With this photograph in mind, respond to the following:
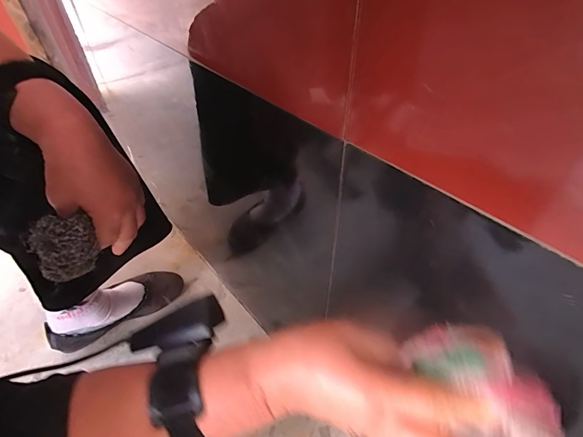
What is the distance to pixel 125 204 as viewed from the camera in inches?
12.94

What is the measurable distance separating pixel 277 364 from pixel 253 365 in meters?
0.016

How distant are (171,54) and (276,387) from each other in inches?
64.37

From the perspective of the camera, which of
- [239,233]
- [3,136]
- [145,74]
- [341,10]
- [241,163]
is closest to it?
[341,10]

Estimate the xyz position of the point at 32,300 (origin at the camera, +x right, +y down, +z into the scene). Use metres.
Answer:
(-0.535, 0.171, 0.689)

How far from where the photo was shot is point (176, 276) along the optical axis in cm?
69.4

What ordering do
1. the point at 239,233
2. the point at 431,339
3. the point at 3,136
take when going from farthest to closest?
1. the point at 239,233
2. the point at 3,136
3. the point at 431,339

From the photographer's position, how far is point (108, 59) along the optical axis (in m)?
1.510

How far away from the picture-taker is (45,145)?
29.3cm

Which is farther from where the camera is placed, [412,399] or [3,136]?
[3,136]

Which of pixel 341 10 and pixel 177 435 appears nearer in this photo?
pixel 341 10

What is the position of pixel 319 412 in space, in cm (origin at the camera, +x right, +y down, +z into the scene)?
(1.9, 12.9, 22.2)

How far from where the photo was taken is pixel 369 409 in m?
0.202

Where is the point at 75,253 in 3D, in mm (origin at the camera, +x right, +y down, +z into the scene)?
(-205, 34, 317)

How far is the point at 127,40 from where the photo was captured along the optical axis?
1514mm

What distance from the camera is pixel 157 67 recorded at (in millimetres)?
1532

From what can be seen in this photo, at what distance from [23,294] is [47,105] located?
61.7 centimetres

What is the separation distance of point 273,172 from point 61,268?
1.082 ft

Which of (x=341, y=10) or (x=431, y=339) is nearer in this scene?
(x=341, y=10)

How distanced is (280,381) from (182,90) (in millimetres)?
1505

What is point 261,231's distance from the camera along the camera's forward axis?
78.0 centimetres

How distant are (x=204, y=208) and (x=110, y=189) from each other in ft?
1.743

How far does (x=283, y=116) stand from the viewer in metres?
0.460
